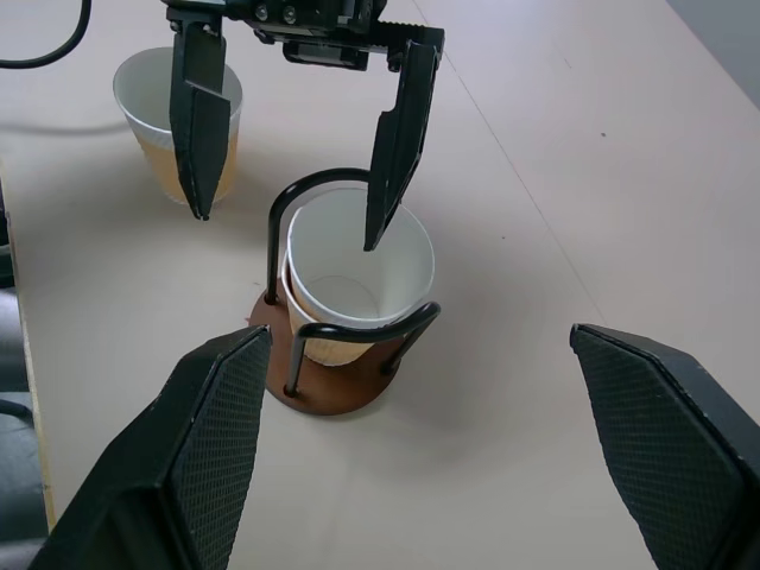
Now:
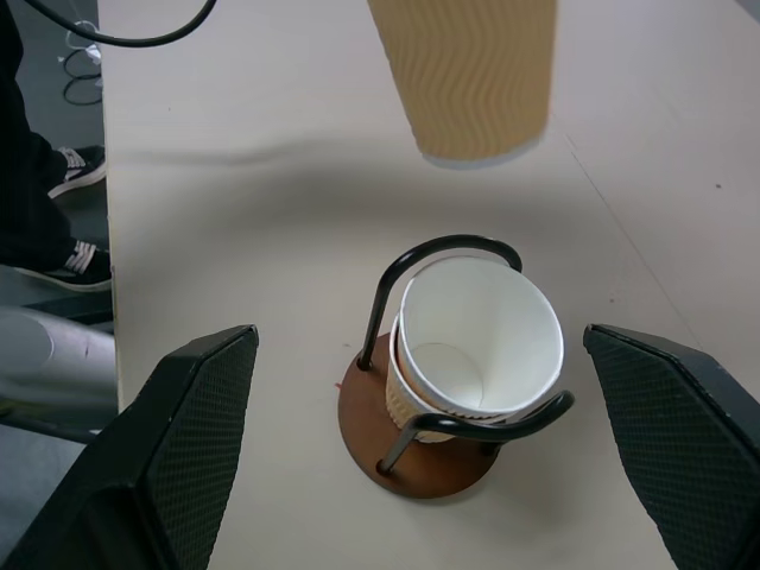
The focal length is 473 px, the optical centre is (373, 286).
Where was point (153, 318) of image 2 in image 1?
[52, 263]
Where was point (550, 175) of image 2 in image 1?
[451, 120]
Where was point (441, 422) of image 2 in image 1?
[325, 329]
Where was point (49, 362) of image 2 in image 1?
out of view
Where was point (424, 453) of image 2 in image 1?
[329, 375]
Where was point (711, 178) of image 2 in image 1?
[595, 125]
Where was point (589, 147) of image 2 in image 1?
[488, 94]
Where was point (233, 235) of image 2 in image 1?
[134, 179]
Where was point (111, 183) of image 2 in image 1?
out of view
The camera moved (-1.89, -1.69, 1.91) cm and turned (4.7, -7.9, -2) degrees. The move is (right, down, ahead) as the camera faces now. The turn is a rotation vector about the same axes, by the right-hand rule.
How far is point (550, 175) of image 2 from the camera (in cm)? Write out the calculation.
Same point in image 1: (451, 120)
Lens distortion: small
Without the rotation = (451, 120) rotated by (-4.7, 7.9, 2) degrees = (522, 162)
Shift in x = 522 - 550 = -28 px
Pixels from centre = 522 - 373 = 149 px
Depth = (focal length * move right - pixels from centre * move ahead) / shift = (473 * (-1.89) - 149 * 1.91) / (-28) = (-893.97 - 284.59) / (-28) = -1178.56 / (-28) = 42.1 cm
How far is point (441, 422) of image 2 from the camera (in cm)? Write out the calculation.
Same point in image 1: (325, 329)
Lens distortion: small
Without the rotation = (325, 329) rotated by (-4.7, 7.9, 2) degrees = (388, 368)
Shift in y = 368 - 422 = -54 px
Pixels from centre = 368 - 286 = 82 px
Depth = (focal length * move down - pixels from centre * move ahead) / shift = (473 * (-1.69) - 82 * 1.91) / (-54) = (-799.37 - 156.62) / (-54) = -955.99 / (-54) = 17.7 cm
